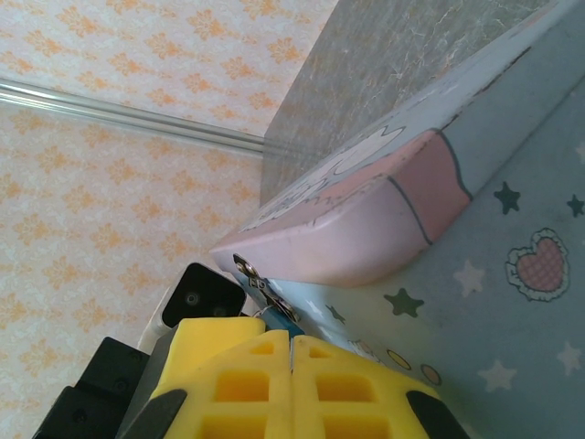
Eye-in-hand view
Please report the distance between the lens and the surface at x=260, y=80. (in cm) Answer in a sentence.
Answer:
It's roughly 64.4 centimeters from the lens.
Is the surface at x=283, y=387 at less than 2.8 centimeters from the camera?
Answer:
No.
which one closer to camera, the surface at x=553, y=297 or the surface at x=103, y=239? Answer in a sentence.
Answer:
That's the surface at x=553, y=297.
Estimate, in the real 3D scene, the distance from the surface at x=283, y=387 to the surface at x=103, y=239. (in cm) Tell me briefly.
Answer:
Looks like 71.4 centimeters.
